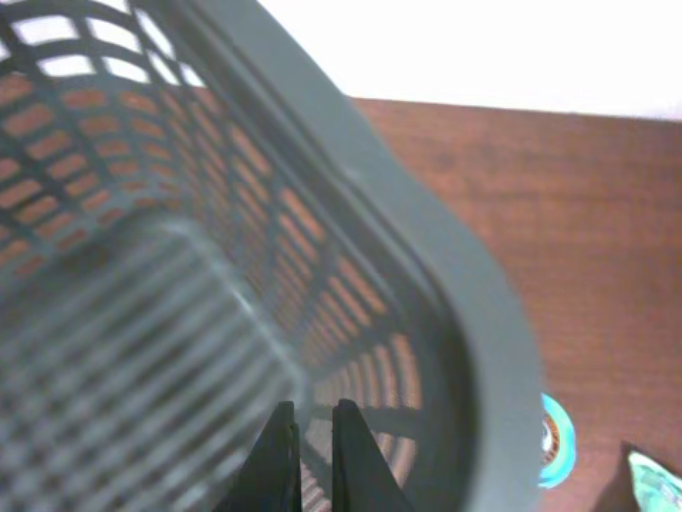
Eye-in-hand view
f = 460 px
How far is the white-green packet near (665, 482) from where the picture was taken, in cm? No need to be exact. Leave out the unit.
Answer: 37
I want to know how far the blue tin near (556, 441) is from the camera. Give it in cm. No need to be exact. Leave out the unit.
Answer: 36
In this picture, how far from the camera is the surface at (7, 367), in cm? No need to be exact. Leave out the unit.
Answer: 33
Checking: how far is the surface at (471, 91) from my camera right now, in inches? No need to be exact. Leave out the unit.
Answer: 19
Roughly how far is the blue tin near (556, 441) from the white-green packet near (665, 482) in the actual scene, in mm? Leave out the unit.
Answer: 98
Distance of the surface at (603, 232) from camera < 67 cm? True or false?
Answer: true
